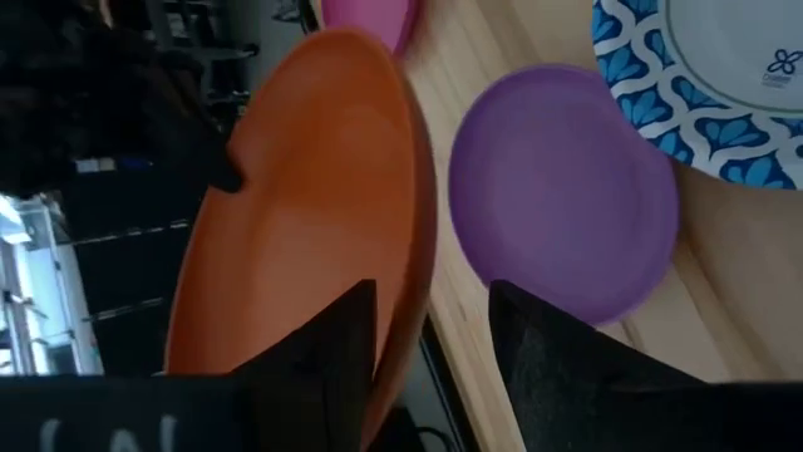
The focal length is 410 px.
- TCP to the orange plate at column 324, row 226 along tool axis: 9.7 centimeters.
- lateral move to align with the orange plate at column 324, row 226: Left: 5.1 centimeters.
